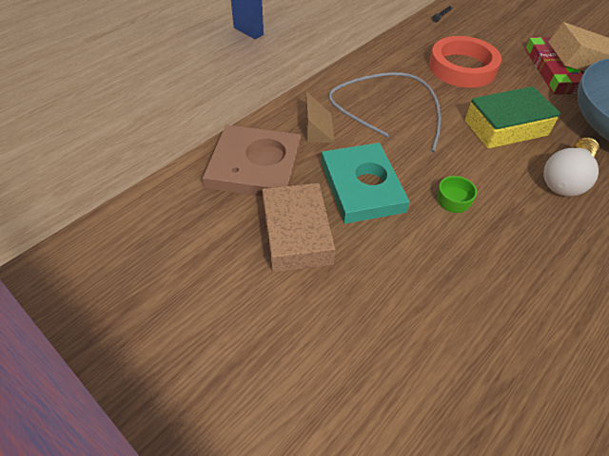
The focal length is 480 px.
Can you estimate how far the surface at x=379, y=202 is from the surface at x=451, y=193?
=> approximately 96 mm
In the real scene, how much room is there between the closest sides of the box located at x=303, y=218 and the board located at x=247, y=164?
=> approximately 5 mm
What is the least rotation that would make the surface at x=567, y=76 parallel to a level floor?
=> approximately 0 degrees
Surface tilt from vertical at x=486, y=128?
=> approximately 1 degree
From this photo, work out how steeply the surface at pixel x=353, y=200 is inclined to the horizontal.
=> approximately 0 degrees
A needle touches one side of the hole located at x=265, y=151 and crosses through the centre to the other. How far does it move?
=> approximately 49 mm
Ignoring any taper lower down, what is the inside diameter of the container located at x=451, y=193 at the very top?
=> approximately 39 mm
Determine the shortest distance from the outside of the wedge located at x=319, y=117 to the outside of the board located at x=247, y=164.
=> approximately 9 mm
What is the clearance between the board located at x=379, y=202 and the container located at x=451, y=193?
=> approximately 40 mm
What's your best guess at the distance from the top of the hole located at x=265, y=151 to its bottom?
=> approximately 12 mm
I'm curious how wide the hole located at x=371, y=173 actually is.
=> approximately 38 mm
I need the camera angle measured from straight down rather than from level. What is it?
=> approximately 39 degrees
